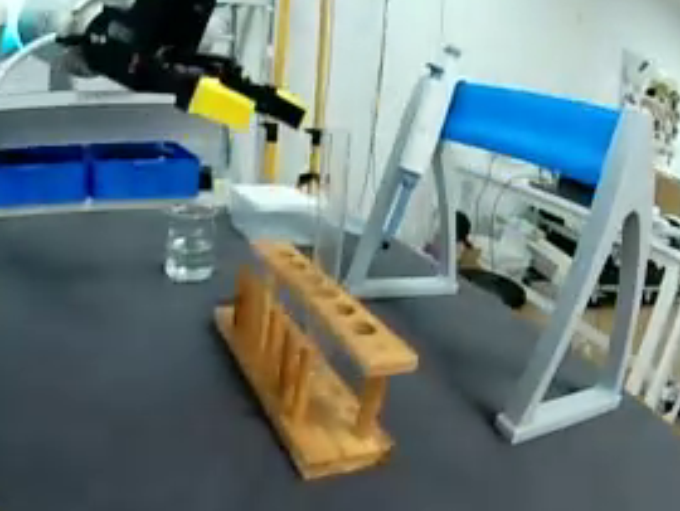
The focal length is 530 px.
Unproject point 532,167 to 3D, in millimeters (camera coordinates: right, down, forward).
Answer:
(918, -428, 2371)

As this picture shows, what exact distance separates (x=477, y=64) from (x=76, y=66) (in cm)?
313.9

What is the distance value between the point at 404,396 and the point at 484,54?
320.6 cm

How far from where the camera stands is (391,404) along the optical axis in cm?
42.5

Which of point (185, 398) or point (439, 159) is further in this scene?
point (439, 159)

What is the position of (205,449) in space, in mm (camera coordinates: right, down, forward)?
(-88, 130, 332)

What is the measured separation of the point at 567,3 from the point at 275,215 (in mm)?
3721

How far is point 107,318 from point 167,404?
168 millimetres

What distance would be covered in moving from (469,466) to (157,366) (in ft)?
0.876

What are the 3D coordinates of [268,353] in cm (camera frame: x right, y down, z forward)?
(-5.6, 7.7, 41.2)

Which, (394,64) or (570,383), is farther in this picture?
(394,64)

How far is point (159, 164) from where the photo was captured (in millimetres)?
1895

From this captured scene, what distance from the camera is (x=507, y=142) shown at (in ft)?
1.559

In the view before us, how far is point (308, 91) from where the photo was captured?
2657 mm

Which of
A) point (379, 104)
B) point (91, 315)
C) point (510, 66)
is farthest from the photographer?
point (510, 66)

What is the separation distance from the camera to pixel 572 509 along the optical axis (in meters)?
0.324

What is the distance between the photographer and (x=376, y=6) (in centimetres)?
271.4

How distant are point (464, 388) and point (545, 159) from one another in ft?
0.701

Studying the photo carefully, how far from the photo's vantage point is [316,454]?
0.327 metres

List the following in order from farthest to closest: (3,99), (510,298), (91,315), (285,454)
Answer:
(510,298)
(3,99)
(91,315)
(285,454)

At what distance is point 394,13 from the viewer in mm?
2800

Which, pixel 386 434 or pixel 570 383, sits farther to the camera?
pixel 570 383

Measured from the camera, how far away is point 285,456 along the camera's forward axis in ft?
1.115
